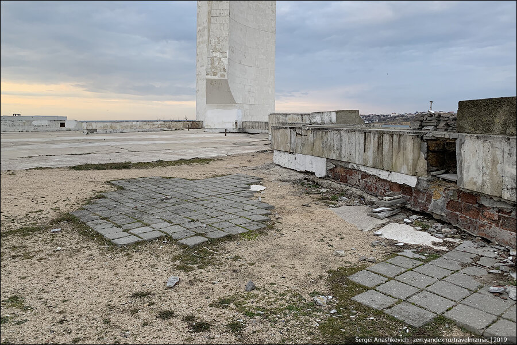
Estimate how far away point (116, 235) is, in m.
3.922
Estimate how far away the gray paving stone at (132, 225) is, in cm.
424.6
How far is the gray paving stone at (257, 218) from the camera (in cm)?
459.0
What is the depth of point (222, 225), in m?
4.293
